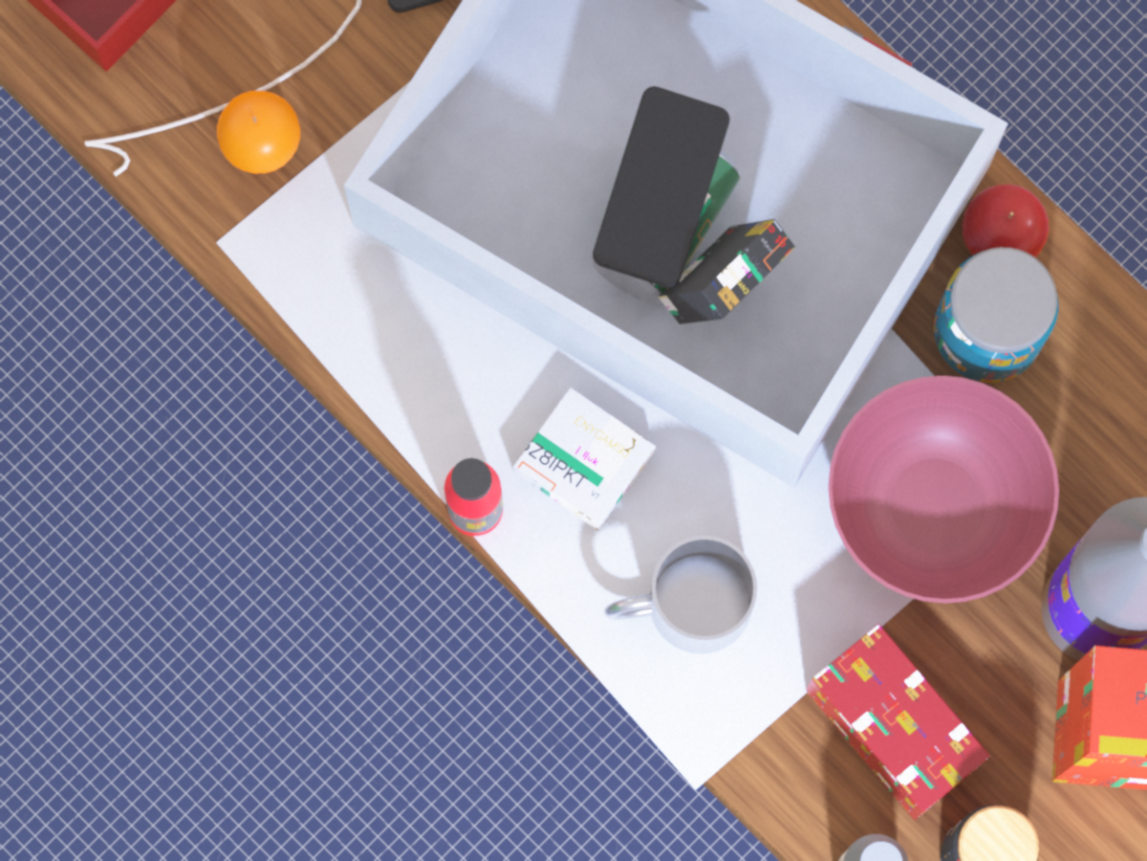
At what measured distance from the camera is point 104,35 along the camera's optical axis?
2.77 metres

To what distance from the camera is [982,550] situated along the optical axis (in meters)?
2.74

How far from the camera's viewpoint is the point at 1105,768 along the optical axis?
2.61 metres

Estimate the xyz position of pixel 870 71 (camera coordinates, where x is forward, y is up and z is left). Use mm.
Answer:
(2723, 272, -225)

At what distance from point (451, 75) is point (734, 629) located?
48.1cm

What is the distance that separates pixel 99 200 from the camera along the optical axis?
363.7cm

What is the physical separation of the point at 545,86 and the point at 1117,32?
3.408ft

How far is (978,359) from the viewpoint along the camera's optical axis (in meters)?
2.71

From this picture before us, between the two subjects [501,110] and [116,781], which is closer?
[501,110]

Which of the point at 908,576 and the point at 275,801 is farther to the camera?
the point at 275,801

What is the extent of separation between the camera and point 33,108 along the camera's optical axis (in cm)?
282.2

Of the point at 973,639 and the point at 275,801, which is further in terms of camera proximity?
the point at 275,801

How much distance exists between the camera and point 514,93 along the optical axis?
2.82m

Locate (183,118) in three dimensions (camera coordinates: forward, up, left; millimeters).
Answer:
(2821, 245, 306)

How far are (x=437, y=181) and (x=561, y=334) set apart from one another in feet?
0.57

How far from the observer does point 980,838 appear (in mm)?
2589

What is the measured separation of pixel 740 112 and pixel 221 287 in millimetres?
429
